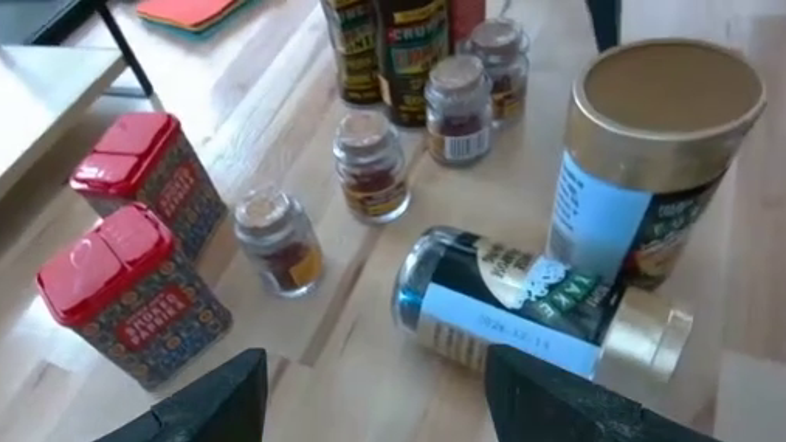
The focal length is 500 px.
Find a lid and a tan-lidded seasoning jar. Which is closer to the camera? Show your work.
Lid: at (126, 247), depth ≈ 23.7 cm
Tan-lidded seasoning jar: at (667, 106), depth ≈ 17.3 cm
Depths: 17.3 < 23.7
Closer: tan-lidded seasoning jar
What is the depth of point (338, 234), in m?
0.320
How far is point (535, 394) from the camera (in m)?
0.084
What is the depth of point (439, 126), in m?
0.310
